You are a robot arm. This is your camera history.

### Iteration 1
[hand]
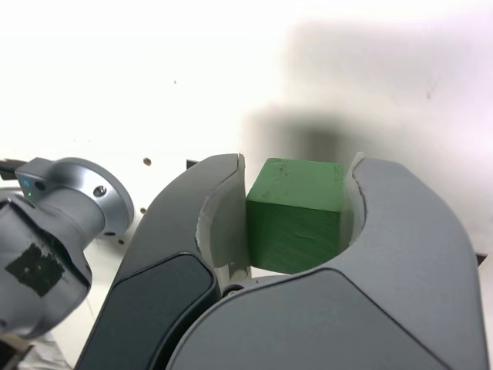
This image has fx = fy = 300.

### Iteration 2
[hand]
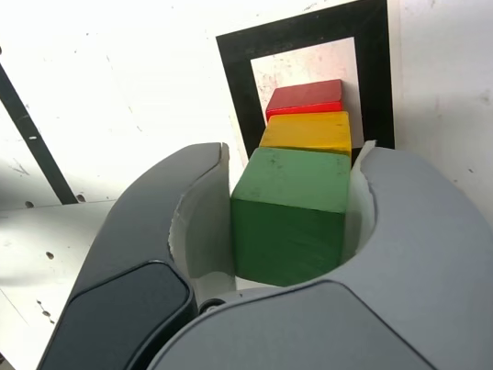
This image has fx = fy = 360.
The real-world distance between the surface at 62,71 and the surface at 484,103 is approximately 27.6 centimetres.
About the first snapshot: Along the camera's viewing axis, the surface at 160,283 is 6.9 centimetres out.
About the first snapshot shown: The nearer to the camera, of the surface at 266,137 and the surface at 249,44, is the surface at 249,44.
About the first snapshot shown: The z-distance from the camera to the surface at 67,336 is 56.2 centimetres.
